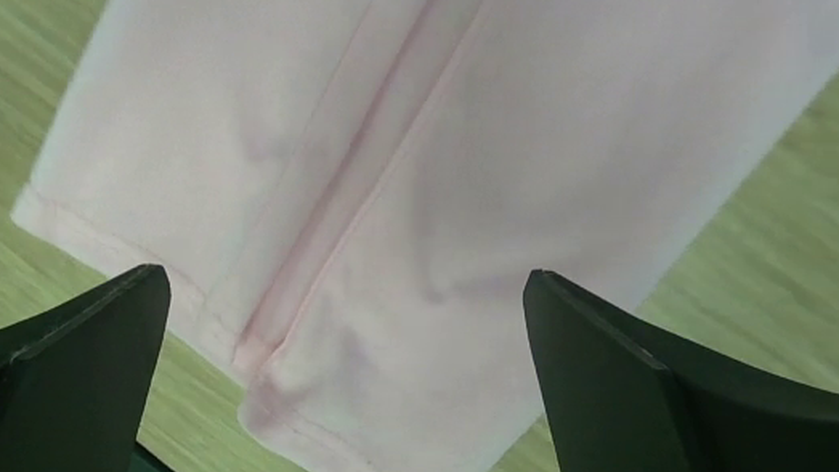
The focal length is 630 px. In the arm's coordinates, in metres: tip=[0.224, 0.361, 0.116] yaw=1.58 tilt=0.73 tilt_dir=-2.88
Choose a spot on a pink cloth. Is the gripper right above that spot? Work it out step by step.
Pink cloth: pixel (405, 66)
Where the gripper would land: (403, 212)
Error right in the image ≈ 0.000 m
Error up in the image ≈ 0.056 m
Image right, in the arm's axes = (cos(yaw), sin(yaw)) = (cos(1.58), sin(1.58)) = (-0.009, 1.000)
Image up, in the arm's axes = (-sin(yaw), cos(yaw)) = (-1.000, -0.009)
Move = error right × image right + error up × image up = 0.000 × (-0.009, 1.000) + 0.056 × (-1.000, -0.009) = (-0.056, -0.001) m
Goal = tip + move = (0.224, 0.361) + (-0.056, -0.001) = (0.168, 0.360) m
Length of the move = √((-0.056)² + (-0.001)²) = 0.056 m
Lined up (within 0.02 m)? 0.056 ≥ 0.02, so no
